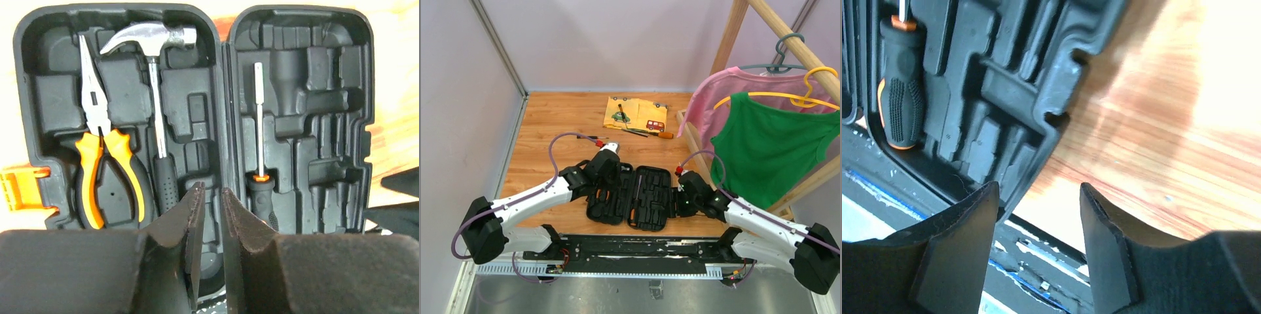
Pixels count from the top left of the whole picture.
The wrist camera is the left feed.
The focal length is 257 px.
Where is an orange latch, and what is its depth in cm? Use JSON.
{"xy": [20, 189], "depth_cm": 20.4}
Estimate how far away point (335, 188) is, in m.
0.269
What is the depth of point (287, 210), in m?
0.267
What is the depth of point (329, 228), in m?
0.276
